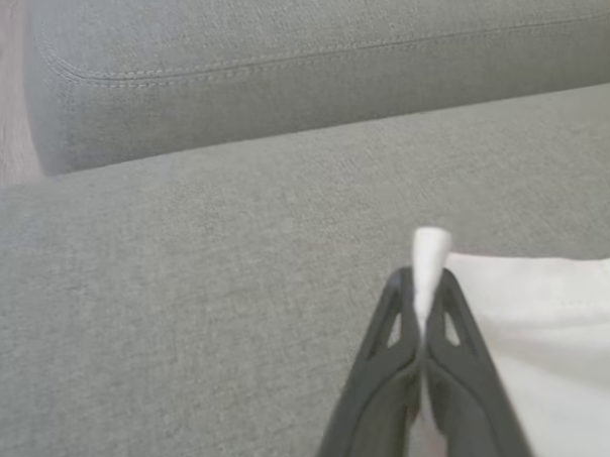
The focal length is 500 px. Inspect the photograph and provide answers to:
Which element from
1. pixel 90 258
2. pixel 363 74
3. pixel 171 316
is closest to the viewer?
pixel 171 316

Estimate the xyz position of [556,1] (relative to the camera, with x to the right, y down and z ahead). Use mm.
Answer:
(228, -212, 418)

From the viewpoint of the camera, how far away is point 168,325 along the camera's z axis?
19.3cm

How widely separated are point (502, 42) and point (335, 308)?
0.329 metres

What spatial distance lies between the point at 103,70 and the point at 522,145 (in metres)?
0.288

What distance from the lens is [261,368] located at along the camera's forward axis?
176 mm

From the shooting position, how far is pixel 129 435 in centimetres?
16.7

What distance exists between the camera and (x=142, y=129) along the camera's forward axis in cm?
38.0

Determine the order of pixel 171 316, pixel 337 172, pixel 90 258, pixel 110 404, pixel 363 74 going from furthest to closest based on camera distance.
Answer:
pixel 363 74 → pixel 337 172 → pixel 90 258 → pixel 171 316 → pixel 110 404

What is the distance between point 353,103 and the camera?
0.395m

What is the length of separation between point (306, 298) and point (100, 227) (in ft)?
0.325

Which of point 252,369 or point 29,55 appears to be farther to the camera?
point 29,55

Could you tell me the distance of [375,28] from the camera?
39.1 centimetres

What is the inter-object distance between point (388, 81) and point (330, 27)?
0.194 feet

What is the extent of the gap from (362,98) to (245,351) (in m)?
0.268

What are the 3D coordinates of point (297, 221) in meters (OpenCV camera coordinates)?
(-0.003, -0.003, 0.223)

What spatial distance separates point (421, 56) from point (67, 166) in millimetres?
282

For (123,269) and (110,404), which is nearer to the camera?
(110,404)

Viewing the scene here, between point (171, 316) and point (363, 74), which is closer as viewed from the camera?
point (171, 316)

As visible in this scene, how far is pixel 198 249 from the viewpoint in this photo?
0.217m

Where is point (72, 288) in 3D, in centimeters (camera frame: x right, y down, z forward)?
(-8.7, 2.3, 21.1)

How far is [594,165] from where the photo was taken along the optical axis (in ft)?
0.761

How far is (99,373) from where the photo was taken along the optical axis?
0.183 meters
